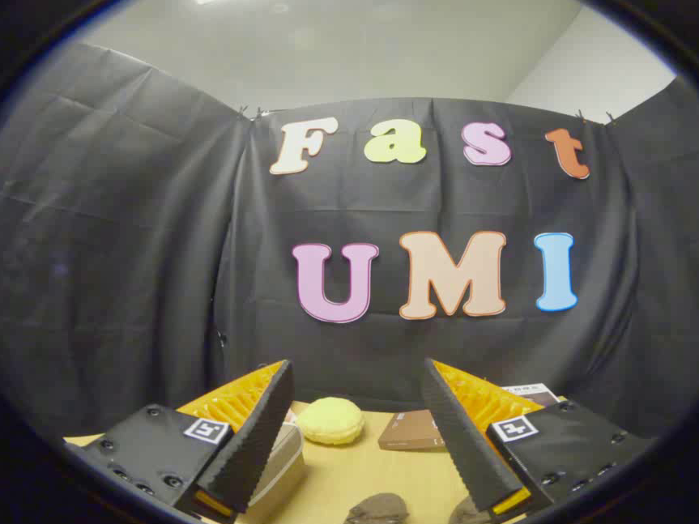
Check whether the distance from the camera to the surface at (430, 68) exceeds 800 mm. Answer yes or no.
Yes
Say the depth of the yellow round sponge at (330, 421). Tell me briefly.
Around 499 mm.
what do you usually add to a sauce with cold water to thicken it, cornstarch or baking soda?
cornstarch
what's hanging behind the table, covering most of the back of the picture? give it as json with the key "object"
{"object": "black cloth or plastic backdrop"}
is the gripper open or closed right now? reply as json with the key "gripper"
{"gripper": "open"}
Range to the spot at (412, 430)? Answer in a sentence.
That's 494 mm.
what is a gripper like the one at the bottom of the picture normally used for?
it's used for grabbing, holding and moving objects.
